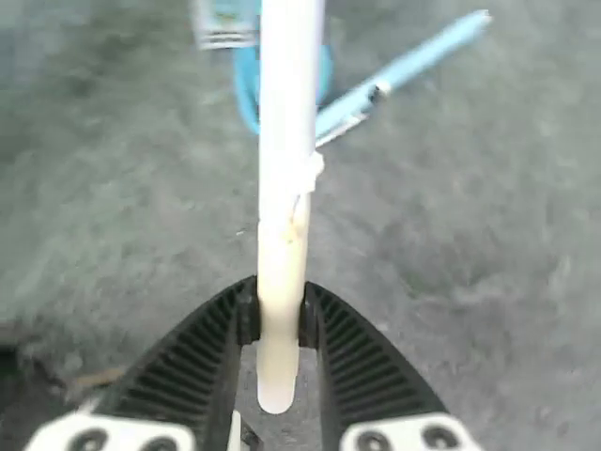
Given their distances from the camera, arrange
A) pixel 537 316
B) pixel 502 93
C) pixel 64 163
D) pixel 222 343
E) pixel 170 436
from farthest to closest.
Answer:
pixel 537 316, pixel 502 93, pixel 64 163, pixel 222 343, pixel 170 436

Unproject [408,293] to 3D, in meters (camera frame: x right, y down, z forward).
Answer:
(0.060, 0.041, 0.254)

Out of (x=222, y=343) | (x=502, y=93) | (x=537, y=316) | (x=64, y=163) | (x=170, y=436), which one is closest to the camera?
(x=170, y=436)

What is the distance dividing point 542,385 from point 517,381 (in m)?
0.018

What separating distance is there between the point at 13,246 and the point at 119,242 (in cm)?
5.3

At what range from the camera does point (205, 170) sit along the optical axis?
0.228 meters

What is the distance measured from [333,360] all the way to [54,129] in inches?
7.68

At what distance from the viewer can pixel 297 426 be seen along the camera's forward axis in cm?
25.2

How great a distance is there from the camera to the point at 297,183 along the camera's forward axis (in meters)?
0.105

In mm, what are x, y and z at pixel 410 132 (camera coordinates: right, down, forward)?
(57, -53, 240)

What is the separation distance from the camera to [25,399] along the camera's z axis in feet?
0.733

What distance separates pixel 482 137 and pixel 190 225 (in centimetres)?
17.4

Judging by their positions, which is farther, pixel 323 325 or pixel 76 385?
pixel 76 385

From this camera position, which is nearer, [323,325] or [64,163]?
[323,325]

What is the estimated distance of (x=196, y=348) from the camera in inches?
3.76

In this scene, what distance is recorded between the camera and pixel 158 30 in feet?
0.701

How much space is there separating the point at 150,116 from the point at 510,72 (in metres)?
0.200

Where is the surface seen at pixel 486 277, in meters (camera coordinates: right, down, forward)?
(0.108, 0.032, 0.260)

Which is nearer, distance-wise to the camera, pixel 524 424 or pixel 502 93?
pixel 502 93

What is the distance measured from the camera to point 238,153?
0.750 feet

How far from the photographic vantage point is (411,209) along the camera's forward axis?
0.811 feet

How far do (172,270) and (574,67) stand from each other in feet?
0.848

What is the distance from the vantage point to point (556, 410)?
281mm
